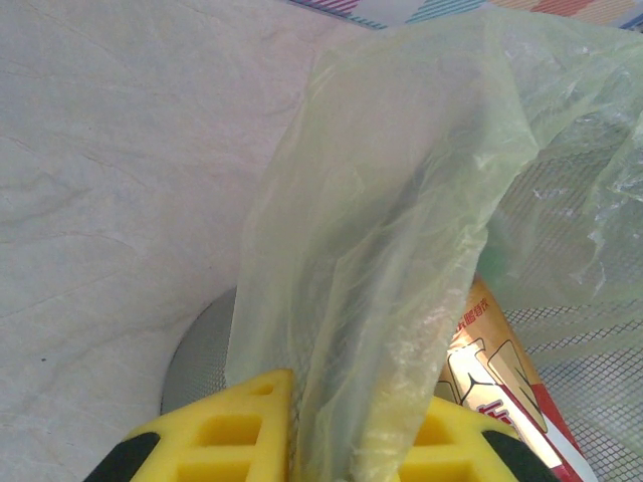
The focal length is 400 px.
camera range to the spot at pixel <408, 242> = 7.5 centimeters
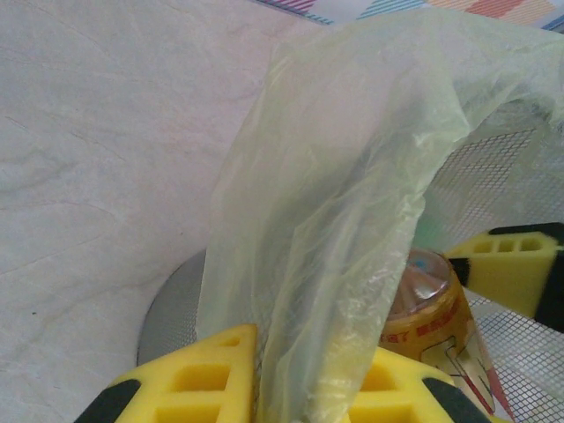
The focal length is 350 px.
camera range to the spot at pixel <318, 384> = 6.0 centimeters
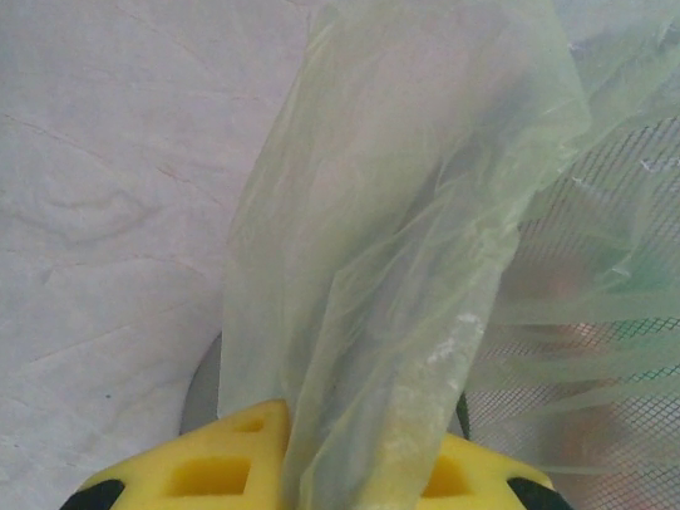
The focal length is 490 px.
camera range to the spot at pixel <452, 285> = 7.1 centimeters
